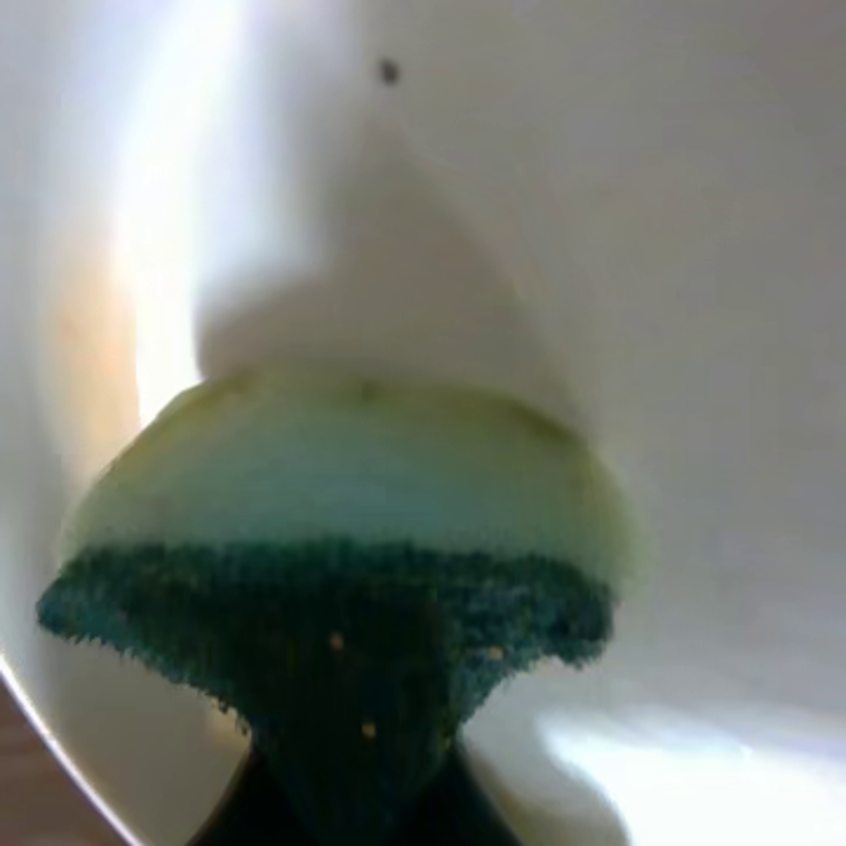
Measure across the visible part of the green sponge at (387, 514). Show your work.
True size: about 4.4 cm
Edge pixels: (238, 710), (481, 393)
Size in the image = sqrt((481 - 238)^2 + (710 - 393)^2) = 399 px
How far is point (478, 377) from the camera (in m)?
0.09
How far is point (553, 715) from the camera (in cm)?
10.2
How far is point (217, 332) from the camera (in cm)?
9.2
